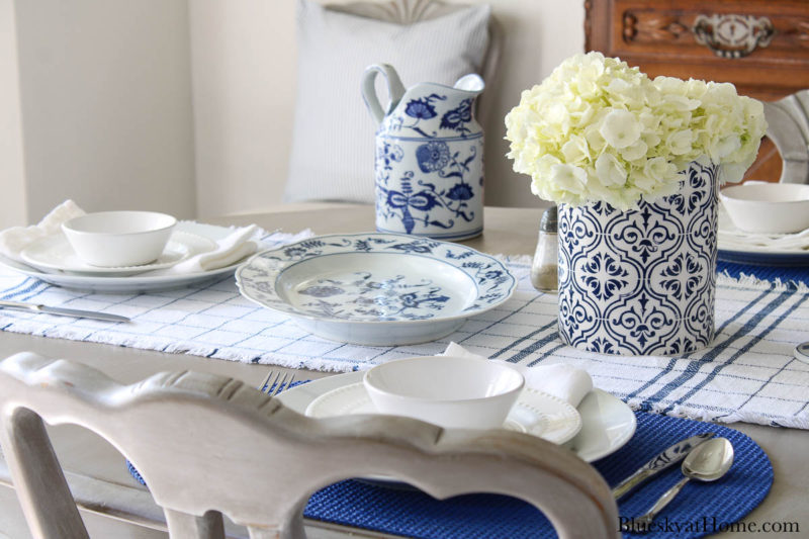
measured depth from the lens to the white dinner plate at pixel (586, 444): 1.2 m
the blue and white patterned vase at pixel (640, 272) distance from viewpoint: 1.4 m
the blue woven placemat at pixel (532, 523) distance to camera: 1.1 m
